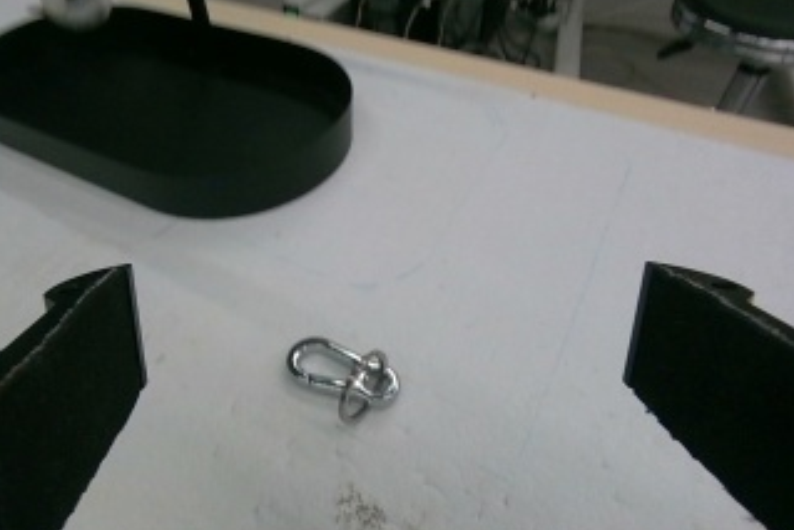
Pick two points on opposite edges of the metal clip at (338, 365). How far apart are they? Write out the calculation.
Actual span ≈ 4.3 cm
Opposite edges: (308, 338), (385, 406)
Span in pixels = √((385 − 308)² + (406 − 338)²) = 103 px
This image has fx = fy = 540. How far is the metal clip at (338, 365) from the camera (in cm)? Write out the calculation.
Depth = focal length × actual span ÷ span in pixels = 540 × 4.3 ÷ 103 = 22.5 cm
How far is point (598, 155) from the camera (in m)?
0.310
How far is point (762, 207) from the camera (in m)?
0.273
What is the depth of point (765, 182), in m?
0.285
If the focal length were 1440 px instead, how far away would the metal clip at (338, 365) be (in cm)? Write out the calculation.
Depth = focal length × actual span ÷ span in pixels = 1440 × 4.3 ÷ 103 = 60.1 cm
